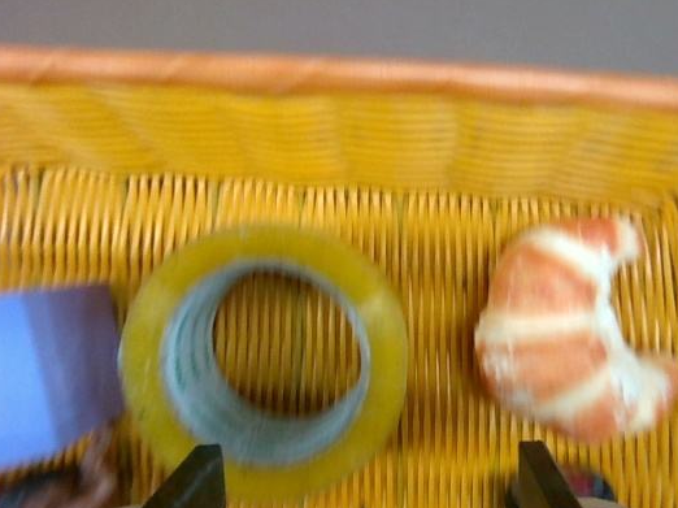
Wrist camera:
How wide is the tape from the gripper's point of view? 11.2 cm
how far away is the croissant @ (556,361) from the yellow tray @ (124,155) 20.3 cm
